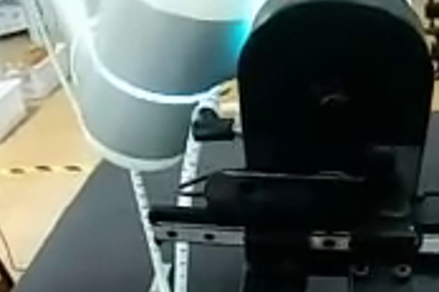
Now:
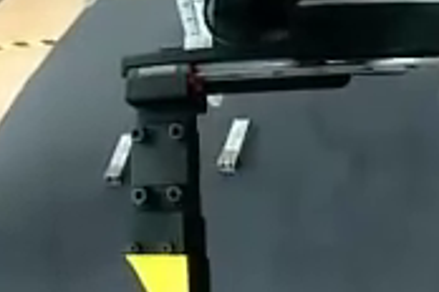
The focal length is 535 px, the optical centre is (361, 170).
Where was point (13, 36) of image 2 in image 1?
[36, 160]
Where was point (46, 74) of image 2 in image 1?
[82, 204]
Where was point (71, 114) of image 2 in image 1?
[109, 243]
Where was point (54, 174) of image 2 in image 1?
out of view
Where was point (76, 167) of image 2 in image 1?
[117, 290]
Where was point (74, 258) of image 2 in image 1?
out of view
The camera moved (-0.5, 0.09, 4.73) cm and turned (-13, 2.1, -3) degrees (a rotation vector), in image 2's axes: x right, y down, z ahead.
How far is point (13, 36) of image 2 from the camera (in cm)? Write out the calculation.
In image 1: (36, 160)
Lens distortion: too large to triangulate
Depth by eye ≈ 211.9 cm
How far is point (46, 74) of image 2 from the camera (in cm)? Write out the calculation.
In image 1: (82, 204)
Lens distortion: too large to triangulate
Depth by eye ≈ 52.9 cm
